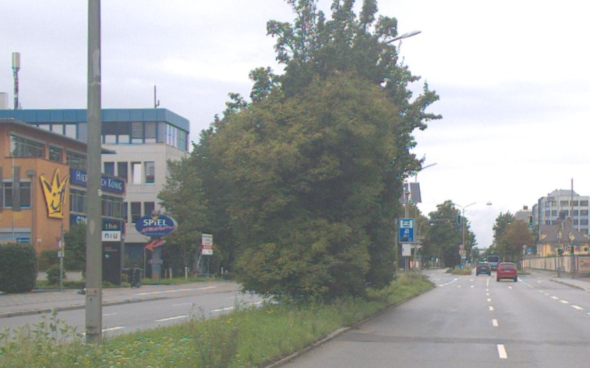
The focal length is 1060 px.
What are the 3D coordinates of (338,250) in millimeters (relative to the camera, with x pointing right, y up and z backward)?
(1074, -1578, -26605)

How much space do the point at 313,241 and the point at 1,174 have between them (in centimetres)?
4015

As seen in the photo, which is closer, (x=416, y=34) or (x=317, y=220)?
(x=317, y=220)

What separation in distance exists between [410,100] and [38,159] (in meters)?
48.0

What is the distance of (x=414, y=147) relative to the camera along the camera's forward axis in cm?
3235

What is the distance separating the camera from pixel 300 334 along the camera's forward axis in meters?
17.6

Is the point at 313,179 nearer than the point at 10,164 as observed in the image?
Yes

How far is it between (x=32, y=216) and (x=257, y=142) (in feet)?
156

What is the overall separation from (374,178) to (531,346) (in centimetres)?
922

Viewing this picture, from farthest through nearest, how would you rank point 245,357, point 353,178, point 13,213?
point 13,213 → point 353,178 → point 245,357

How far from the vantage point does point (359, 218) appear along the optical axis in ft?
95.5

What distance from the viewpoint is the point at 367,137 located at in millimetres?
25205

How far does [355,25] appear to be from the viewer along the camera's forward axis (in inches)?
1057

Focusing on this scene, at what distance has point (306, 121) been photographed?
26768 mm

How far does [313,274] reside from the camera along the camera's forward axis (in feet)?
82.0

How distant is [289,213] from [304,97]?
10.2 ft

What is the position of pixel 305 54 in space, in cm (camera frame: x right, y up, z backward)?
(30, 333, -2898)

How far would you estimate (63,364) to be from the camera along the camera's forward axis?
9558mm

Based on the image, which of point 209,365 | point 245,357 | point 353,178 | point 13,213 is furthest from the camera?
point 13,213

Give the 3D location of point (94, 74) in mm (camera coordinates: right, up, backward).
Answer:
(-2231, 1159, -12403)

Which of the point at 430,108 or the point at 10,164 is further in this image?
the point at 10,164

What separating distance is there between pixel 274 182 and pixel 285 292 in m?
2.51

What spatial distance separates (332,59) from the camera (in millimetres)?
27125
